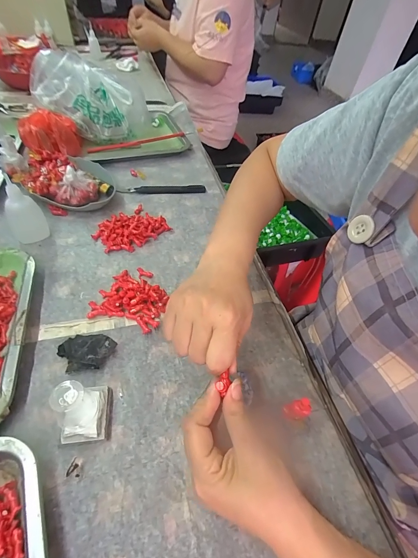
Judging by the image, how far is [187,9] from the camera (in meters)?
0.911

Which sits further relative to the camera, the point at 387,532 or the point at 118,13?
the point at 118,13

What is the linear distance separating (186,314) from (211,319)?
0.080 feet

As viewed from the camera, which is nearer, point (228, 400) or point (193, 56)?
point (228, 400)

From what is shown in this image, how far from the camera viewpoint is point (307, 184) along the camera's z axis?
32.9 centimetres

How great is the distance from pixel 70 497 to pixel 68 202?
1.310 feet

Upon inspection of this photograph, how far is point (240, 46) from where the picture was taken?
95.2 centimetres

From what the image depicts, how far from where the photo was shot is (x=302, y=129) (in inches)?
12.63

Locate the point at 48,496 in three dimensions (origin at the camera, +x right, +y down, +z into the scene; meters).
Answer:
(-0.132, 0.179, 0.222)

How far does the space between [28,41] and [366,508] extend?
4.950 ft

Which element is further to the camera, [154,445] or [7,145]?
[7,145]

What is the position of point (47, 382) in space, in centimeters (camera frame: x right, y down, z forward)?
(-16.5, 10.6, 28.4)

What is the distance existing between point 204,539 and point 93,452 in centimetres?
11.7

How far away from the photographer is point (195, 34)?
0.862m

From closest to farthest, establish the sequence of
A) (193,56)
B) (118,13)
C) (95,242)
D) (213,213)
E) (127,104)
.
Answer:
1. (95,242)
2. (213,213)
3. (127,104)
4. (193,56)
5. (118,13)

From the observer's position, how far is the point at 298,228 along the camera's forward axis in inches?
35.39

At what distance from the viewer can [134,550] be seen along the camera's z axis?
0.206 m

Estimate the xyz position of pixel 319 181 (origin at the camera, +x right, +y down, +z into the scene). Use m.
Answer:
(0.118, -0.103, 0.315)

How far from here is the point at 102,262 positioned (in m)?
0.404

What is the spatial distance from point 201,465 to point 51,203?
1.427 ft

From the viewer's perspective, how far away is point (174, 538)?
0.696 ft

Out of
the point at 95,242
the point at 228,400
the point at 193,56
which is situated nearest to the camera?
the point at 228,400

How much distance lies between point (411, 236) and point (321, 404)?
18.2cm
